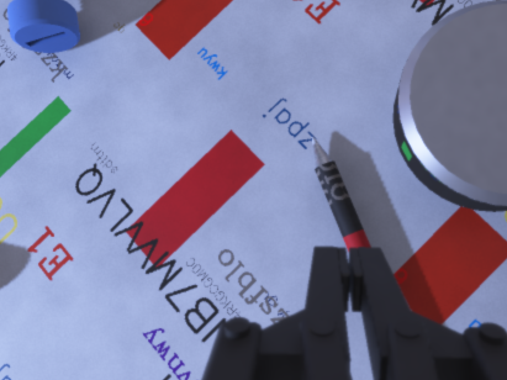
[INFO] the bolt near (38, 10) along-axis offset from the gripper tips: 11cm.
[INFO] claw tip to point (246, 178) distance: 10cm.
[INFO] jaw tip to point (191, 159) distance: 12cm.
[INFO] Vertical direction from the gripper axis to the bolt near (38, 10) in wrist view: Up.
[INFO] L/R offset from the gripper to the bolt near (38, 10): 14cm to the left.
